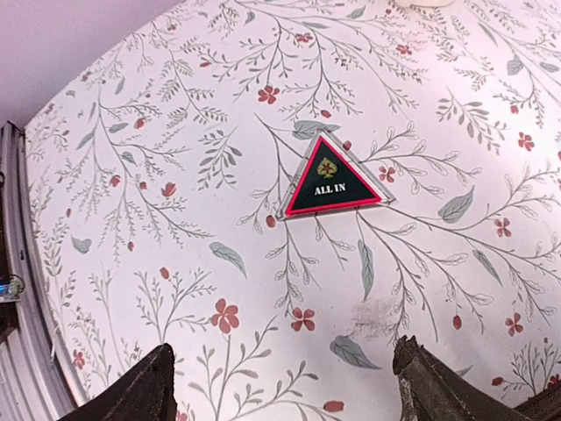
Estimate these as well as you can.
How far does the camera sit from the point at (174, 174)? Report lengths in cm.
roughly 20.9cm
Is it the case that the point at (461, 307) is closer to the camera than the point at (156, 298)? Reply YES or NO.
YES
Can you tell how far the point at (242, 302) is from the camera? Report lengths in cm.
roughly 16.9cm
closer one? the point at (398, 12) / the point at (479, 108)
the point at (479, 108)
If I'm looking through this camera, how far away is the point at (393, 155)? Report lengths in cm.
roughly 18.6cm
